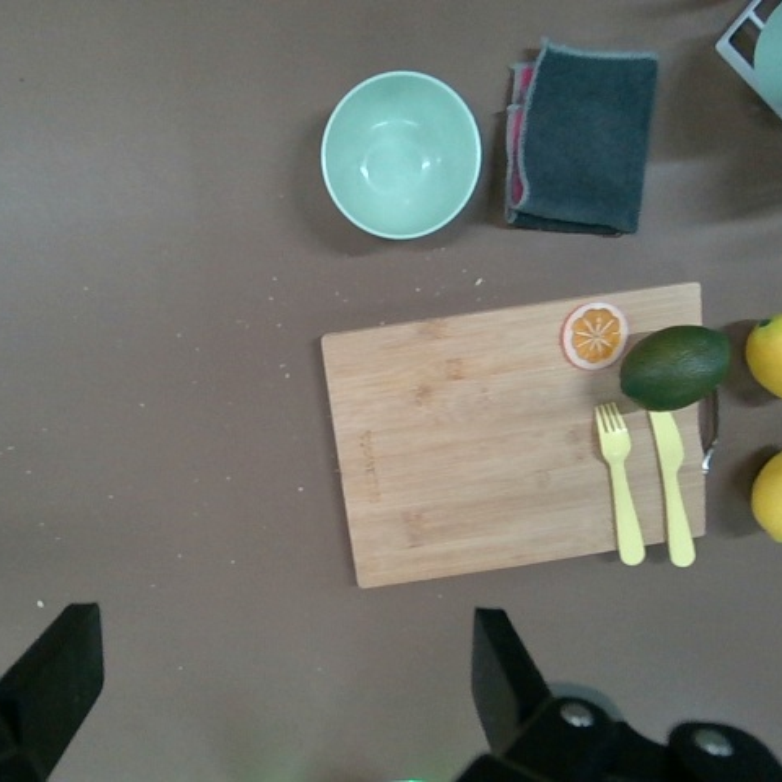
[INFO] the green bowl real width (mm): 120
